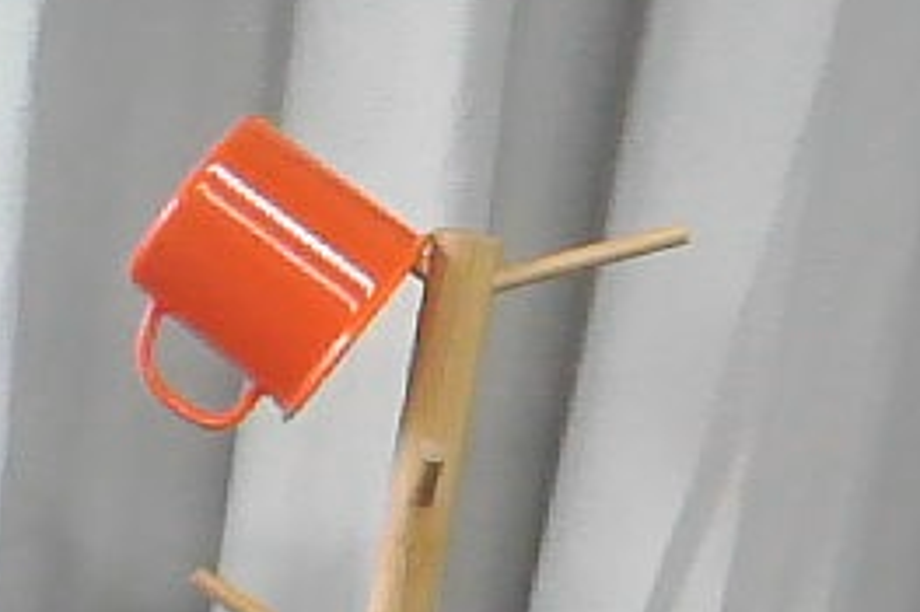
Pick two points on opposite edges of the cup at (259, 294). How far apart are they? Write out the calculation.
Real size: about 6.6 cm
Endpoints: (160, 218), (338, 355)
Apparent size = sqrt((338 - 160)^2 + (355 - 218)^2) = 225 px
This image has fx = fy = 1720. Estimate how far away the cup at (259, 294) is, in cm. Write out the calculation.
Distance = focal length * real size / apparent size = 1720 * 6.6 / 225 = 50.5 cm
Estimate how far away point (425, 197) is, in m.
0.663
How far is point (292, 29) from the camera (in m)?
0.684
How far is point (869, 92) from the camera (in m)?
0.650
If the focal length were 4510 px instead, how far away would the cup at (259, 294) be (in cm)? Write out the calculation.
Distance = focal length * real size / apparent size = 4510 * 6.6 / 225 = 132.3 cm
